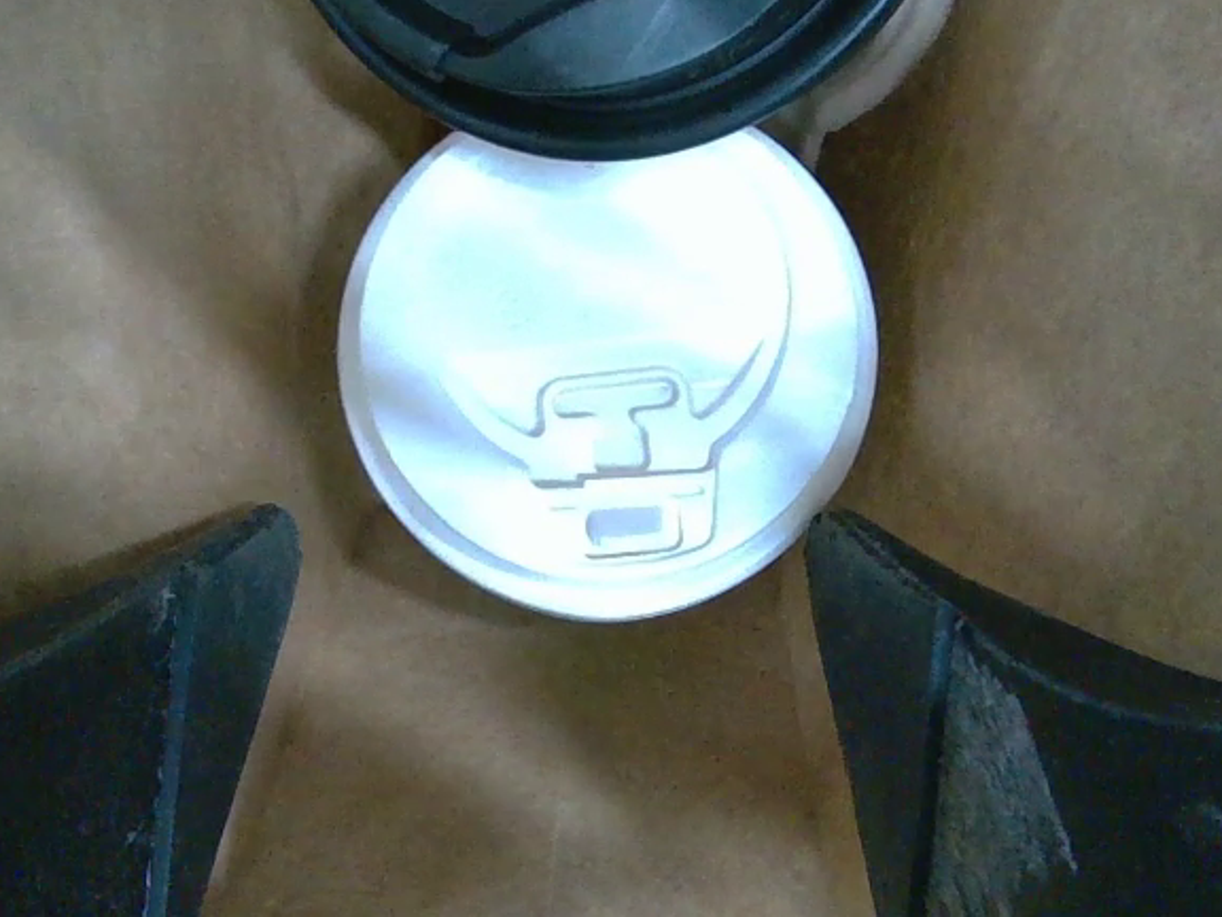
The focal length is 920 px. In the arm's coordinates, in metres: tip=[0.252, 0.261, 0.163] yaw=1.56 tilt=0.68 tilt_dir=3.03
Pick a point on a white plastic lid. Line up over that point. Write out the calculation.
White plastic lid: pixel (607, 353)
Going straight down, the gripper lands at: (545, 524)
Error right in the image ≈ 0.011 m
Error up in the image ≈ 0.027 m
Image right, in the arm's axes = (cos(yaw), sin(yaw)) = (cos(1.56), sin(1.56)) = (0.011, 1.000)
Image up, in the arm's axes = (-sin(yaw), cos(yaw)) = (-1.000, 0.011)
Move = error right × image right + error up × image up = 0.011 × (0.011, 1.000) + 0.027 × (-1.000, 0.011) = (-0.027, 0.011) m
New position = tip + move = (0.252, 0.261) + (-0.027, 0.011) = (0.225, 0.272) m
Distance to move = √((-0.027)² + 0.011²) = 0.029 m
Lined up already (within 0.02 m)? 0.029 ≥ 0.02, so no
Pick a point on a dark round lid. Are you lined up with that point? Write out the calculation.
Dark round lid: pixel (601, 26)
Going straight down, the gripper lands at: (545, 524)
Error right in the image ≈ 0.008 m
Error up in the image ≈ 0.075 m
Image right, in the arm's axes = (cos(yaw), sin(yaw)) = (cos(1.56), sin(1.56)) = (0.011, 1.000)
Image up, in the arm's axes = (-sin(yaw), cos(yaw)) = (-1.000, 0.011)
Move = error right × image right + error up × image up = 0.008 × (0.011, 1.000) + 0.075 × (-1.000, 0.011) = (-0.075, 0.009) m
New position = tip + move = (0.252, 0.261) + (-0.075, 0.009) = (0.177, 0.270) m
Distance to move = √((-0.075)² + 0.009²) = 0.076 m
Lined up (within 0.02 m)? 0.076 ≥ 0.02, so no
